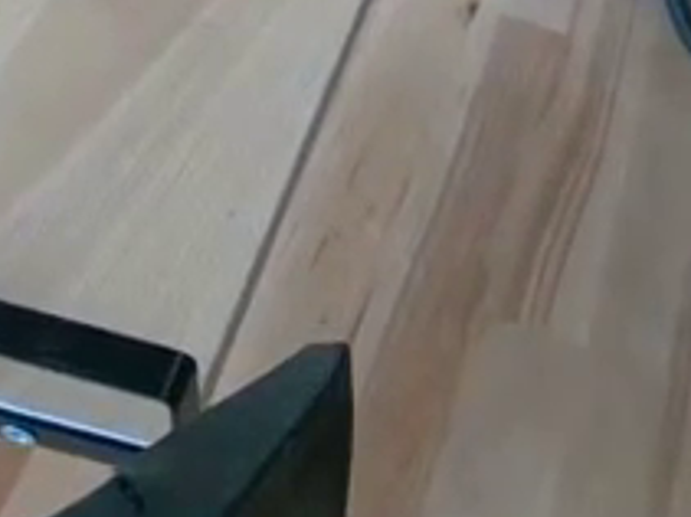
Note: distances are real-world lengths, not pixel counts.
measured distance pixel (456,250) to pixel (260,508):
37.0 cm
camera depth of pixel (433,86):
49.1 cm
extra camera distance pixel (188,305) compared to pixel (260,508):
17.5 cm
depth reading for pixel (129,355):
20.7 cm
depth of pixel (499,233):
44.8 cm
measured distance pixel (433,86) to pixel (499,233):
8.5 cm
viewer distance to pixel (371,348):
41.5 cm
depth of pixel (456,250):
44.1 cm
